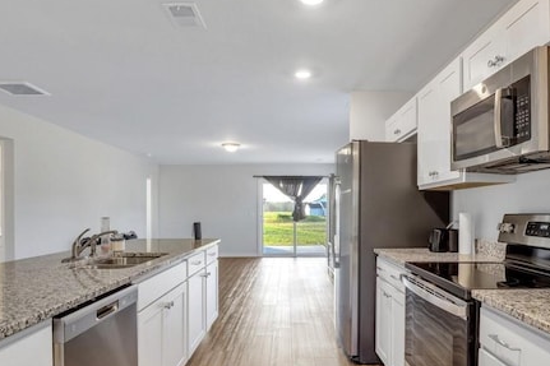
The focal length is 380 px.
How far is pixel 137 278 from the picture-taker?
190cm

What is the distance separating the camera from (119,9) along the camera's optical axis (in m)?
2.32

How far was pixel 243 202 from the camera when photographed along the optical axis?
9884 mm

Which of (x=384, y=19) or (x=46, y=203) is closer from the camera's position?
(x=384, y=19)

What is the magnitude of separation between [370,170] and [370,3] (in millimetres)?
1224

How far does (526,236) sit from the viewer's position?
1967mm

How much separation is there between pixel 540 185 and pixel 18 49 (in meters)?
3.54

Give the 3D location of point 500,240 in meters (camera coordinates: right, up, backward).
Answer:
(1.34, -0.34, -2.18)

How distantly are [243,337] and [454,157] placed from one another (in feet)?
8.24

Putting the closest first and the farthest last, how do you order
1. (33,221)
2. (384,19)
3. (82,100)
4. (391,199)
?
(384,19) < (391,199) < (82,100) < (33,221)

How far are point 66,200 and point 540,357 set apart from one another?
625 cm

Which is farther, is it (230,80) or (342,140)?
(342,140)

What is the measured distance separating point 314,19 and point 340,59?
26.5 inches

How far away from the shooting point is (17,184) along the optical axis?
485 cm

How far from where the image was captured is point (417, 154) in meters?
2.90

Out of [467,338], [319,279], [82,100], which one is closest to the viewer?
[467,338]

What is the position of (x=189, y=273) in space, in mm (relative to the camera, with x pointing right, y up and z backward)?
(-634, -684, -2886)

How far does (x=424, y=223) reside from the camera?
2972mm

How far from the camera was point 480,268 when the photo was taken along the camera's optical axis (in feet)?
6.41

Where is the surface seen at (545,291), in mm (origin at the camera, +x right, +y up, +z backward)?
(1018, -408, -1373)

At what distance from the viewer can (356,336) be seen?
116 inches

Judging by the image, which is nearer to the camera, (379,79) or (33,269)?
(33,269)

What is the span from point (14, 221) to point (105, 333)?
4097 mm
